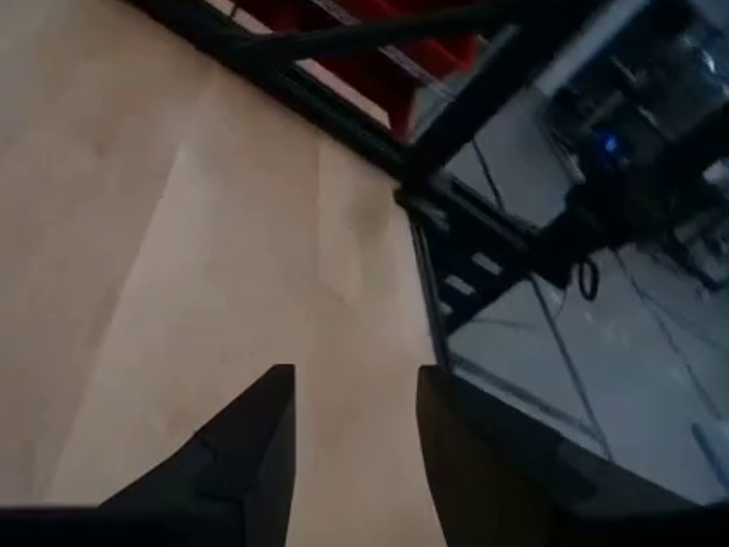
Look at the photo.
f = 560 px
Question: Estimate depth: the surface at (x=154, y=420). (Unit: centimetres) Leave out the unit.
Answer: 25.2

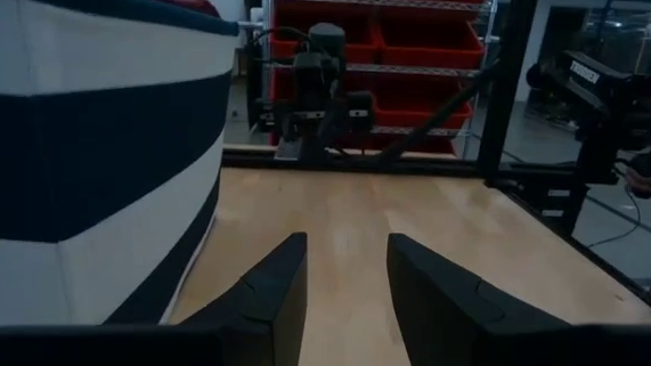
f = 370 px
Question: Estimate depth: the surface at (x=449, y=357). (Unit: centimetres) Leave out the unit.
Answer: 7.0

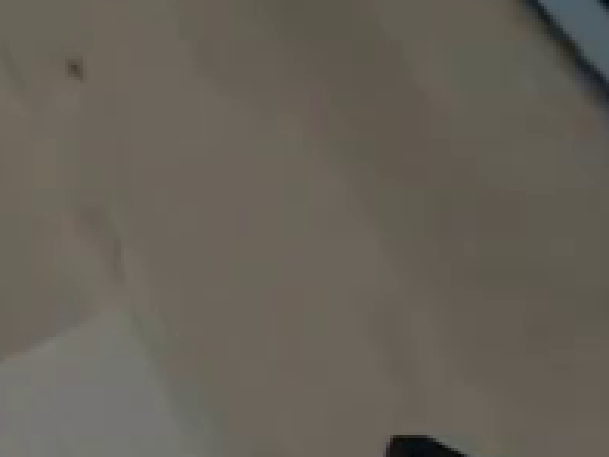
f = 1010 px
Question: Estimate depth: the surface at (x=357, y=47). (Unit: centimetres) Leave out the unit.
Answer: 25.2

